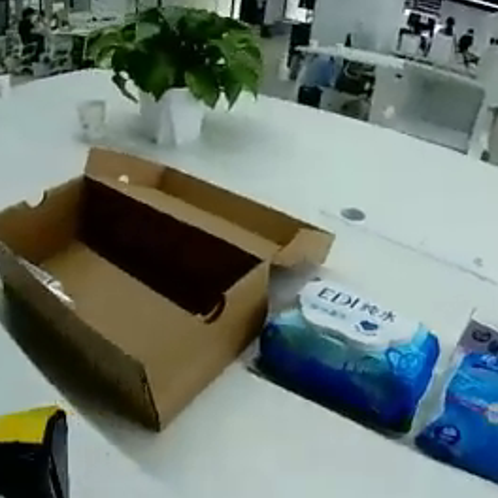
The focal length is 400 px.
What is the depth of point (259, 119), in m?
1.052
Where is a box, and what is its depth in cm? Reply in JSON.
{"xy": [144, 261], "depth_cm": 44.0}
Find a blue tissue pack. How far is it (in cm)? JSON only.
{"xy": [340, 349], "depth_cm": 31.2}
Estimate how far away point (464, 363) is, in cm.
31.1
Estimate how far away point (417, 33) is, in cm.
526.1
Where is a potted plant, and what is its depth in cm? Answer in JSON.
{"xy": [189, 61], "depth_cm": 70.3}
